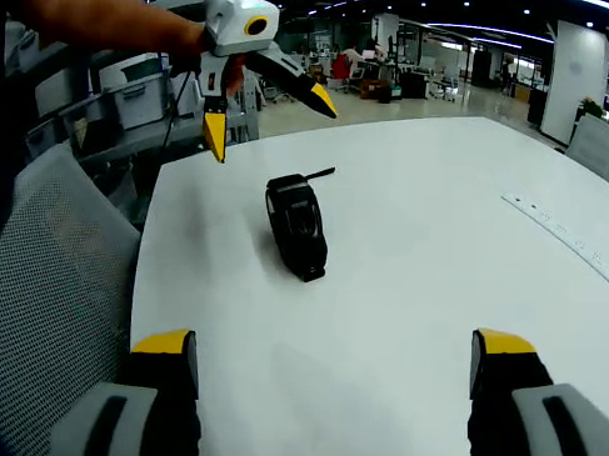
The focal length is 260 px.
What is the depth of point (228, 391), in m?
0.16
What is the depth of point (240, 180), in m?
0.45
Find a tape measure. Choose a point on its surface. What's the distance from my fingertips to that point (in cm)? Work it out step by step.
Where the fingertips would meet: pixel (343, 330), depth ≈ 12.5 cm
Tape measure: pixel (296, 223), depth ≈ 24.7 cm
Ahead = object depth - fingertip depth = 24.7 - 12.5 = 12.2 cm
Right of the fingertips ≈ -4.1 cm
Down from the fingertips ≈ -5.0 cm
Straight-line distance = √(ahead² + right² + down²) = √(12.2² + (-4.1)² + (-5.0)²) = 13.8 cm
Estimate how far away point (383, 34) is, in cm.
515.8
